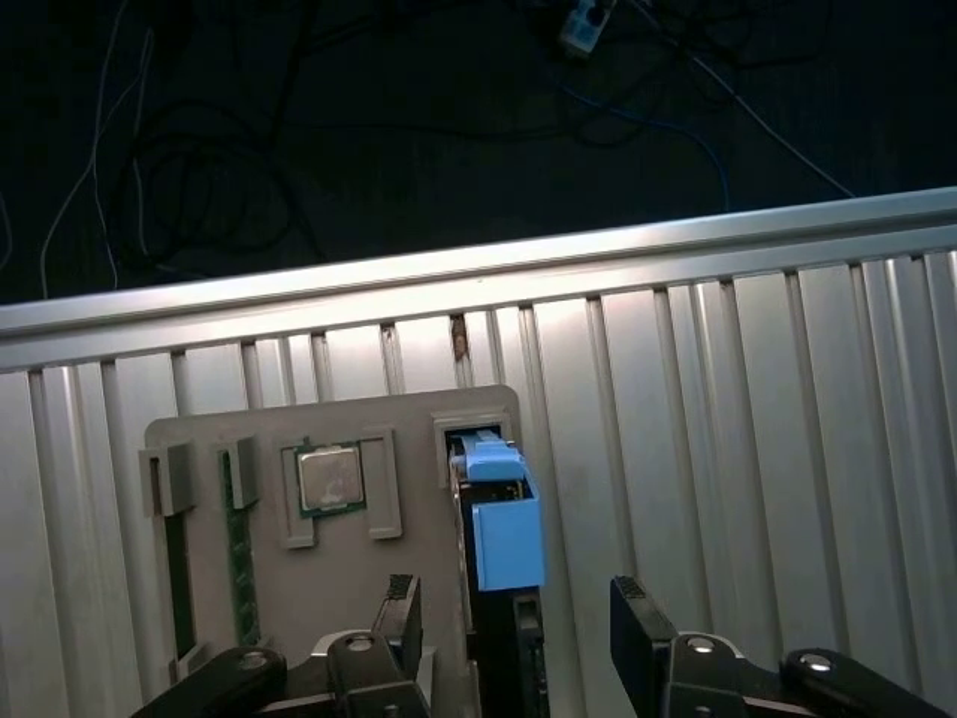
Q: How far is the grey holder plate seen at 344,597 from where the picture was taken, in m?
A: Its depth is about 0.325 m.
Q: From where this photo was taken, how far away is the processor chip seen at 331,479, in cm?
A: 31.9 cm or so.
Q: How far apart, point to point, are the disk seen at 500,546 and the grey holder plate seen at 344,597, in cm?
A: Somewhere around 18.3 cm.
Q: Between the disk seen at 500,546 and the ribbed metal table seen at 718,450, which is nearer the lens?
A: The disk.
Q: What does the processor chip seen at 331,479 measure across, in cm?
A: 3.2 cm
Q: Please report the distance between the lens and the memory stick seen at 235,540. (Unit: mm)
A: Roughly 306 mm from the viewpoint.
